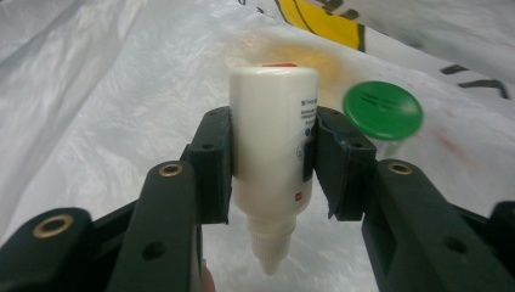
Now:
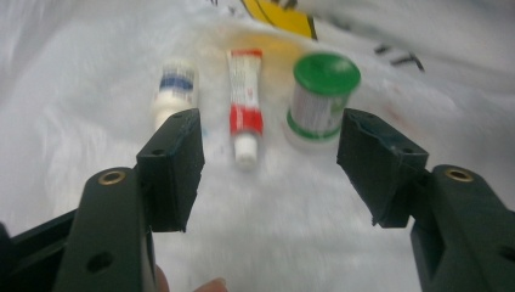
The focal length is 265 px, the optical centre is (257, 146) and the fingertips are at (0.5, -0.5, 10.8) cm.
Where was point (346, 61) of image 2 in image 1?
[405, 93]
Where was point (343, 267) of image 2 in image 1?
out of view
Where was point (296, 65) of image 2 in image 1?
[346, 94]
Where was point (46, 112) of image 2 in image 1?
[69, 141]
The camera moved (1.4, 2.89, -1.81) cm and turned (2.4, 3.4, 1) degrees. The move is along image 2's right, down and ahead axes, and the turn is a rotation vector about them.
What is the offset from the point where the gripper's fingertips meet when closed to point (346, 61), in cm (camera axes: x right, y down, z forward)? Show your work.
Same point in image 1: (405, 93)
Lens distortion: small
Corrected for the turn = (405, 93) rotated by (-2.4, -3.4, -1) degrees = (383, 104)
Disparity in y = 104 − 61 = 43 px
Pixels from centre = 104 − 146 = -42 px
Depth = (focal length × move down − pixels from centre × move ahead) / disparity = (265 × 2.89 − (-42) × (-1.81)) / 43 = (765.85 − 76.02) / 43 = 689.83 / 43 = 16.0 cm
Right of the camera = (x − centre x) × depth / focal length = (346 − 257) × 16.0 / 265 = 5.4 cm
Down from the camera = (y − centre y) × depth / focal length = (61 − 146) × 16.0 / 265 = -5.1 cm
Offset = (right, down, depth) − fingertips = (5.4, -5.1, 16.0) − (0.5, -0.5, 10.8) = (4.9, -4.6, 5.2) cm
Would closing now pinch that exact spot? no
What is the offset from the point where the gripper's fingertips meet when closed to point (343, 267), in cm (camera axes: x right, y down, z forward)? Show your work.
Same point in image 1: out of view, so can't triangulate
Estimated depth ≈ 14.0 cm
Right of the camera = (x − centre x) × depth / focal length = (343 − 257) × 14.0 / 265 = 4.5 cm
Down from the camera = (y − centre y) × depth / focal length = (267 − 146) × 14.0 / 265 = 6.4 cm
Offset = (right, down, depth) − fingertips = (4.5, 6.4, 14.0) − (0.5, -0.5, 10.8) = (4.0, 6.9, 3.2) cm
Would closing now pinch that exact spot? no
